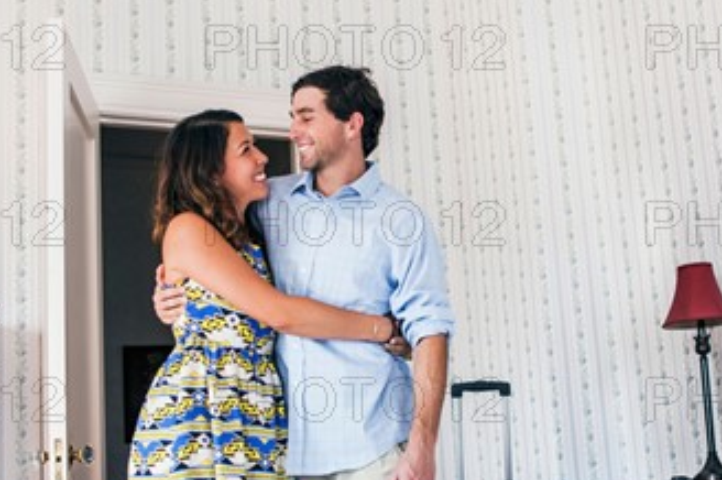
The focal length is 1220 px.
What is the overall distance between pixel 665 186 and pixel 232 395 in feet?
7.17

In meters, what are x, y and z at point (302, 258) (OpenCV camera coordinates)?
(-0.11, 0.04, 2.41)

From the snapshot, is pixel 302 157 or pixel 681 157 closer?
pixel 302 157

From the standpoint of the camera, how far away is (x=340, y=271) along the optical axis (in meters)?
2.38

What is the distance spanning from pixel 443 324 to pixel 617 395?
186 cm

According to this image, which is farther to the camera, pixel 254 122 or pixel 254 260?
pixel 254 122

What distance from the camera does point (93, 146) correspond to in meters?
4.19

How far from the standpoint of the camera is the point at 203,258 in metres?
2.21

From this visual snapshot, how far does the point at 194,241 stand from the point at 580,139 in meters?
2.35

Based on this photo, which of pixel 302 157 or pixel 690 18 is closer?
pixel 302 157

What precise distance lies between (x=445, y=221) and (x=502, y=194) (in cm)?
31

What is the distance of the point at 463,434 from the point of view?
4.48 meters

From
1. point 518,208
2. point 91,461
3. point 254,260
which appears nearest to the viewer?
point 254,260

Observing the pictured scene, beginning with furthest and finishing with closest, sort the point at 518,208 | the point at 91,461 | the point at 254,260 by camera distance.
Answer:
the point at 518,208 → the point at 91,461 → the point at 254,260

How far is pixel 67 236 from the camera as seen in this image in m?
3.45

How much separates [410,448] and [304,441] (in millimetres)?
203

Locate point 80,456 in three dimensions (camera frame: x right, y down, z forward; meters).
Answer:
(-0.79, 0.61, 3.45)

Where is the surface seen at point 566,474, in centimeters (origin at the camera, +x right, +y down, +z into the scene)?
(70, 79, 407)

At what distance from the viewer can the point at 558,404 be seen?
4.14 m

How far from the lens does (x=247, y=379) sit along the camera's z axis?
87.9 inches

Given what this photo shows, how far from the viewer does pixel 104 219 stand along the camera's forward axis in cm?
685

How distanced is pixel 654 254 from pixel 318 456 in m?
2.04

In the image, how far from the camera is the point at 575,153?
4.28 m
